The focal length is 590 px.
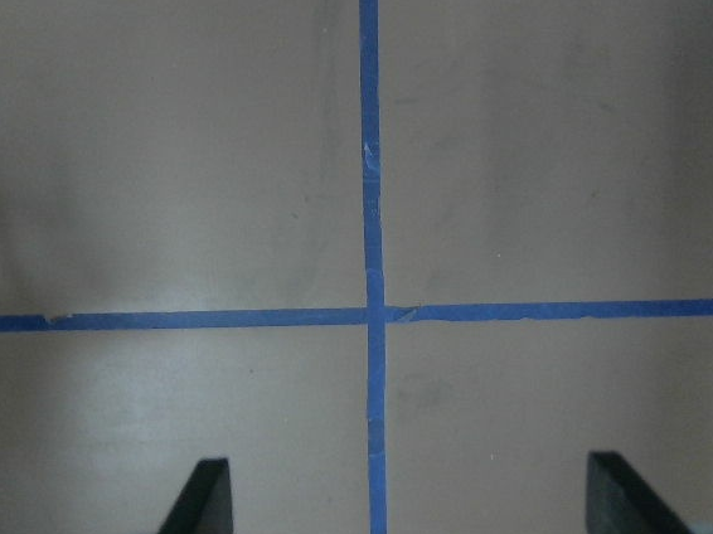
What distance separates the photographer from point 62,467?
0.355 meters

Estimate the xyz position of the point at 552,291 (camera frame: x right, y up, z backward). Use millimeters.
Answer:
(114, -14, -341)

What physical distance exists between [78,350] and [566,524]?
0.312 metres

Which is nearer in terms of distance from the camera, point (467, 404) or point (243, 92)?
point (243, 92)

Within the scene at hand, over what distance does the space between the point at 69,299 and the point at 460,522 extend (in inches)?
10.57

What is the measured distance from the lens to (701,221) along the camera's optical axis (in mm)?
336

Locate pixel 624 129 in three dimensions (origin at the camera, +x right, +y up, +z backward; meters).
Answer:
(0.151, 0.078, -0.328)

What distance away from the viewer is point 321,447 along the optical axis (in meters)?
0.354

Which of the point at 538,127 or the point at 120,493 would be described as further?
the point at 120,493

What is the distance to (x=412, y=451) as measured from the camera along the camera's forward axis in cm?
35.5

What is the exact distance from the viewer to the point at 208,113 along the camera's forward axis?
1.066 feet

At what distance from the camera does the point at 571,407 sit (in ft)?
1.153

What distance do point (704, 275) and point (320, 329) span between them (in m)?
0.227

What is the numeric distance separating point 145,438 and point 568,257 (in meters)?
0.272

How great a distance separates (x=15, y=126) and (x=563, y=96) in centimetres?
30.5

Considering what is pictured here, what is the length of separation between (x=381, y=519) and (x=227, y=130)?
249 mm

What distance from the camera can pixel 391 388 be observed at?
13.74 inches

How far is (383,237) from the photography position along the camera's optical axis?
33.6 centimetres

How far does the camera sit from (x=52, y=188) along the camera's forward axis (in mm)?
330

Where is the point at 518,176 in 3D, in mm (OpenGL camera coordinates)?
(92, 51, -331)
